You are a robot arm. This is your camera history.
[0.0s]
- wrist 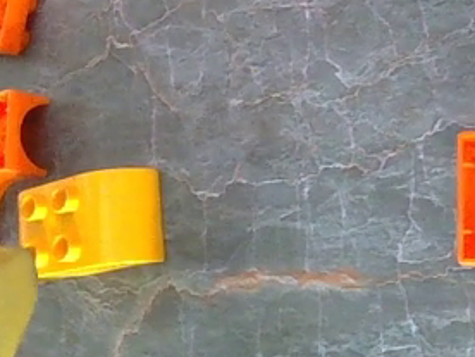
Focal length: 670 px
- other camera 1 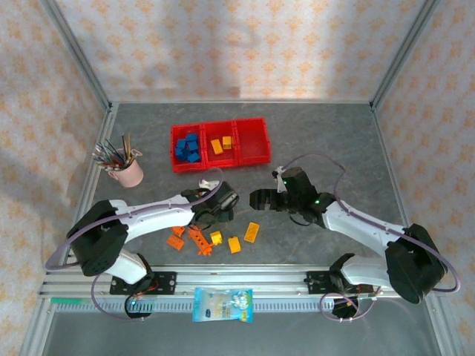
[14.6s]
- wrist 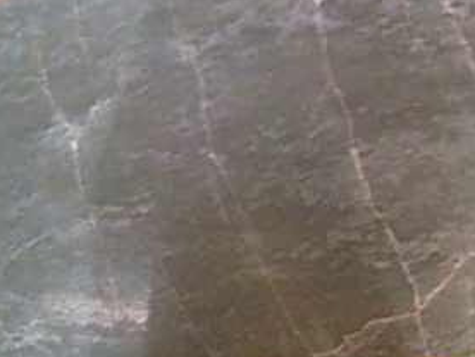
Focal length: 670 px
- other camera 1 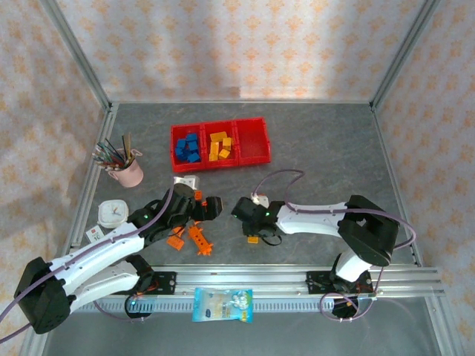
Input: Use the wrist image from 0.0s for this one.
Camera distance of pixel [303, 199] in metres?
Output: 0.200 m.
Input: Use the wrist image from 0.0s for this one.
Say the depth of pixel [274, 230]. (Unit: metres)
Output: 0.205 m.
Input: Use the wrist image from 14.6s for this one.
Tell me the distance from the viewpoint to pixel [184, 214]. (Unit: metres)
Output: 0.097 m.
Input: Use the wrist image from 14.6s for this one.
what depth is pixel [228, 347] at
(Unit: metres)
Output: 0.100 m.
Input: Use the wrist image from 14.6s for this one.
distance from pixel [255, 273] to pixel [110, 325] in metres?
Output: 0.024 m.
